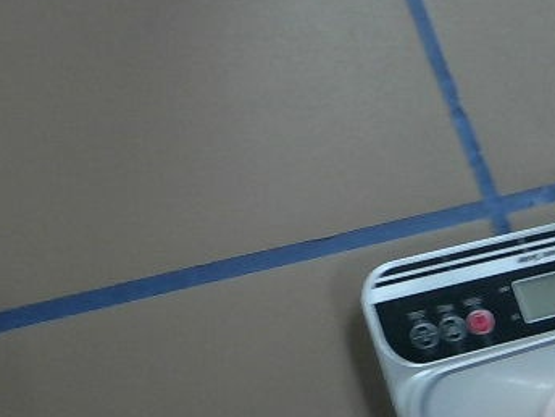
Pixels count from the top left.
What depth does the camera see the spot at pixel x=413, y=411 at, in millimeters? 340
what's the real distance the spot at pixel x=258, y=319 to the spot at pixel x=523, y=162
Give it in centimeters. 16.9
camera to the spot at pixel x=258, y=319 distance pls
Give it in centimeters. 37.0
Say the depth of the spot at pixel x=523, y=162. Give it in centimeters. 41.3
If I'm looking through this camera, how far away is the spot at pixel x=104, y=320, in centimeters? 35.9
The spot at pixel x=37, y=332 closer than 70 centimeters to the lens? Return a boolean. true
